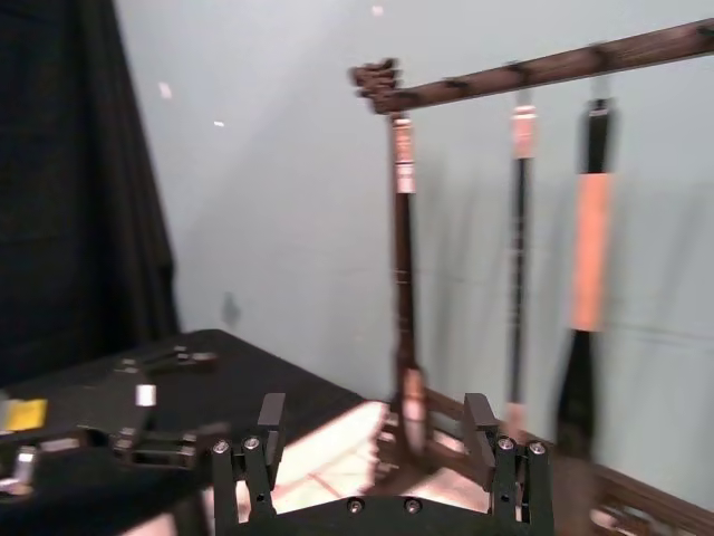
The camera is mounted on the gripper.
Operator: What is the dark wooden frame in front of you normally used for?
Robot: Hanging brushes
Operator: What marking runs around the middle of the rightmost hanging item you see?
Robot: A wide orange band
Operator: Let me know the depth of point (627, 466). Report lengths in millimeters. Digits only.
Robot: 351
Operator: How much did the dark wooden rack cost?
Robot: Can't tell from the photo
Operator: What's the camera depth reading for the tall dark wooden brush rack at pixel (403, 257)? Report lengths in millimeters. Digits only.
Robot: 331
